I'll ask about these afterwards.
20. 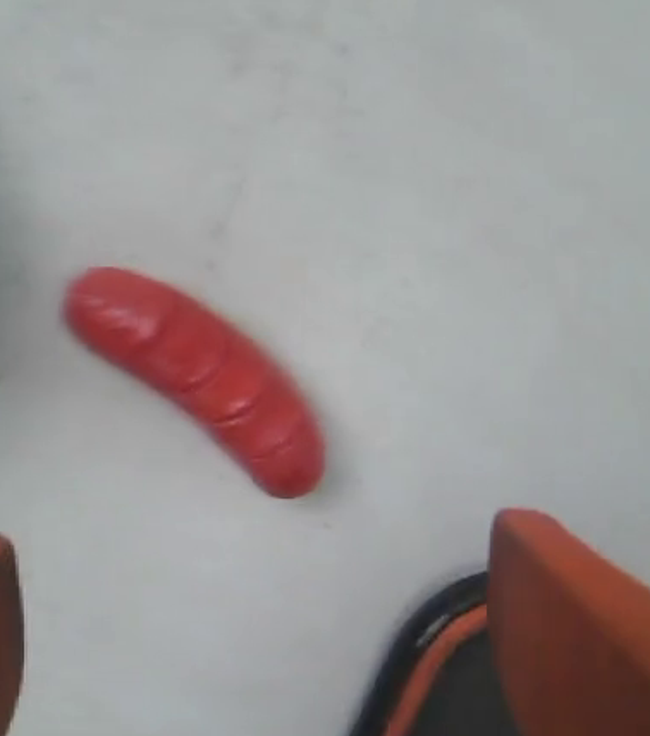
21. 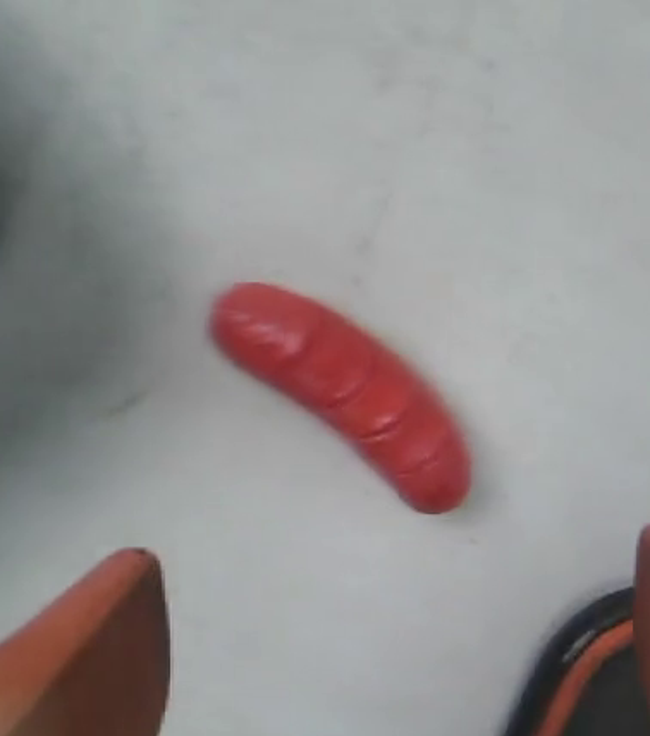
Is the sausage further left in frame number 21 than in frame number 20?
no

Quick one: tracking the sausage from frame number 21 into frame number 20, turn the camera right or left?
left

